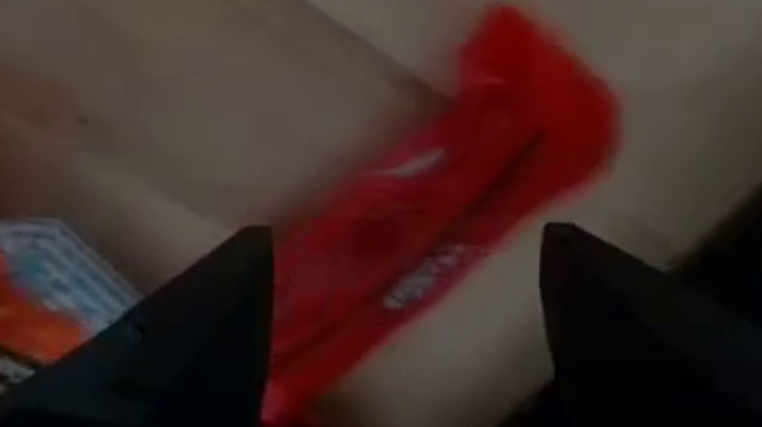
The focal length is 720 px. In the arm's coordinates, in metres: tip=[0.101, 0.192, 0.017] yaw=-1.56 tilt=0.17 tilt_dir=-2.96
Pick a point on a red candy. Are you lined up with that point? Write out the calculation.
Red candy: pixel (481, 174)
Spot straight below the gripper: (395, 193)
Gap right in the picture ≈ 0.014 m
Gap up in the picture ≈ 0.005 m
Picture right, in the arm's axes = (cos(yaw), sin(yaw)) = (cos(-1.56), sin(-1.56)) = (0.011, -1.000)
Picture up, in the arm's axes = (-sin(yaw), cos(yaw)) = (1.000, 0.011)
Move = gap right × picture right + gap up × picture up = 0.014 × (0.011, -1.000) + 0.005 × (1.000, 0.011) = (0.005, -0.014) m
New position = tip + move = (0.101, 0.192) + (0.005, -0.014) = (0.106, 0.178) m
Distance to move = √(0.005² + (-0.014)²) = 0.015 m
Lined up (within 0.02 m)? 0.015 < 0.02, so yes
